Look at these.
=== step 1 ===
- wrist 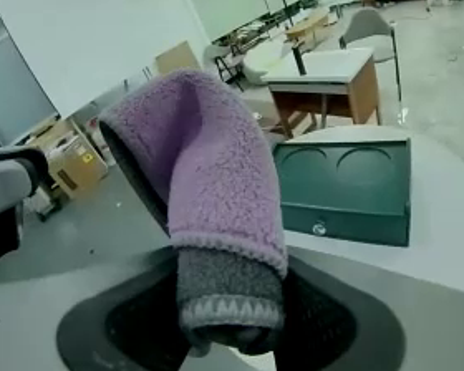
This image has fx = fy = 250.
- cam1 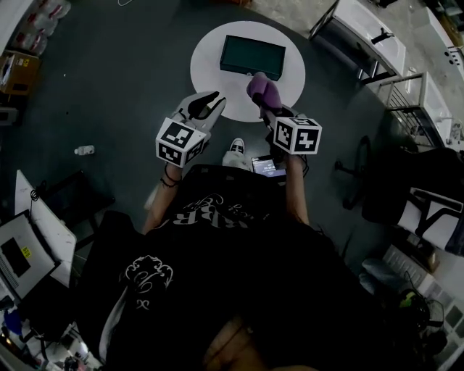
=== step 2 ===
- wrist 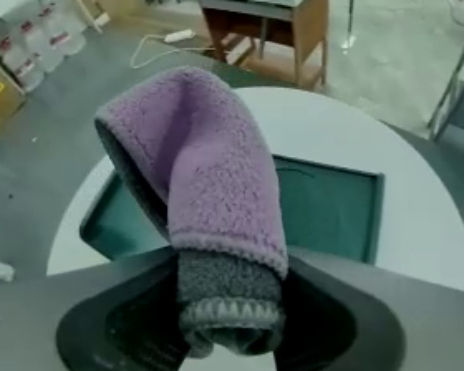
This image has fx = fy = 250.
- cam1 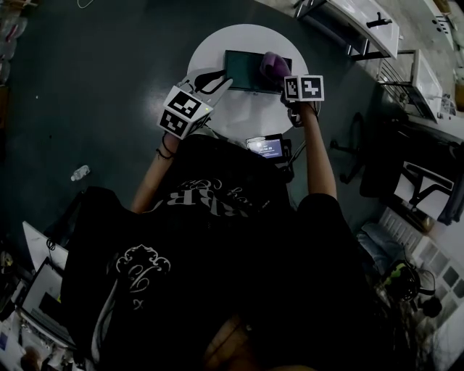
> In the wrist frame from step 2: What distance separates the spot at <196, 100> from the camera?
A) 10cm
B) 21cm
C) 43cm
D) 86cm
A
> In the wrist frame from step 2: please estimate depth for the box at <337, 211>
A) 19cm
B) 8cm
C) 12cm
A
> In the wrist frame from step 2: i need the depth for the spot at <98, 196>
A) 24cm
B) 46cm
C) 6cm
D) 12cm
A
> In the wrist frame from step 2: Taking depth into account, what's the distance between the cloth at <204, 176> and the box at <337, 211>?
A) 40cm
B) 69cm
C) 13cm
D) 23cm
C
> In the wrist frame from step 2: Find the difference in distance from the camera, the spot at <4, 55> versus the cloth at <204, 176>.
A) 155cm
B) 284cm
A
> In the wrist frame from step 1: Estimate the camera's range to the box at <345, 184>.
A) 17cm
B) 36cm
B
